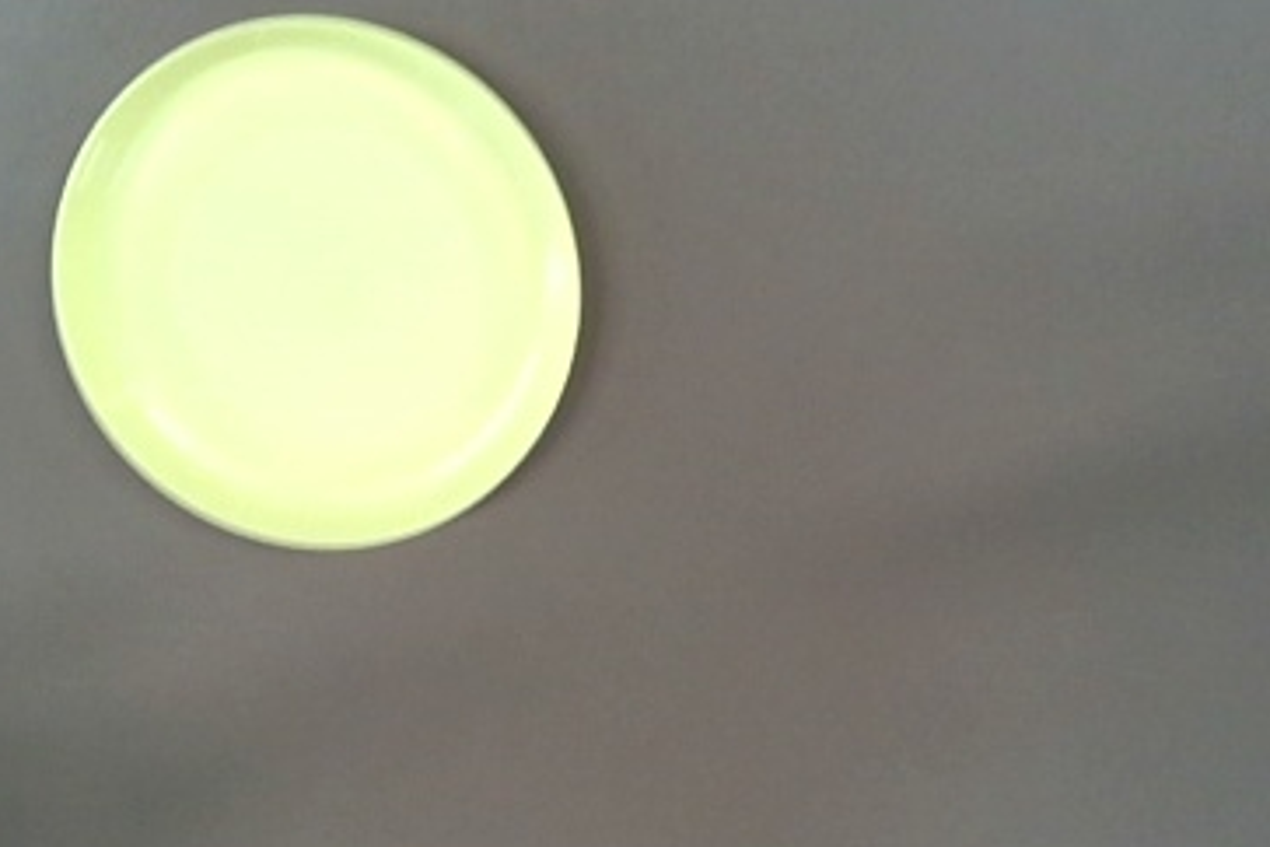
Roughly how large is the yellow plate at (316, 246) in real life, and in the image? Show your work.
Real span ≈ 18.7 cm
Opposite edges: (316, 19), (316, 547)
Apparent span = 547 - 19 = 528 px
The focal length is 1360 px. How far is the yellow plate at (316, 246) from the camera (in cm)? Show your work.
Depth = focal length × real span / apparent span = 1360 × 18.7 / 528 = 48.2 cm
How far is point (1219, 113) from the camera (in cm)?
48.7
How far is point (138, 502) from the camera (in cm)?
51.7
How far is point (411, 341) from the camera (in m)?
0.498
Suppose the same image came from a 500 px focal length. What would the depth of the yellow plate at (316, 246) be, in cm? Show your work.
Depth = focal length × real span / apparent span = 500 × 18.7 / 528 = 17.7 cm
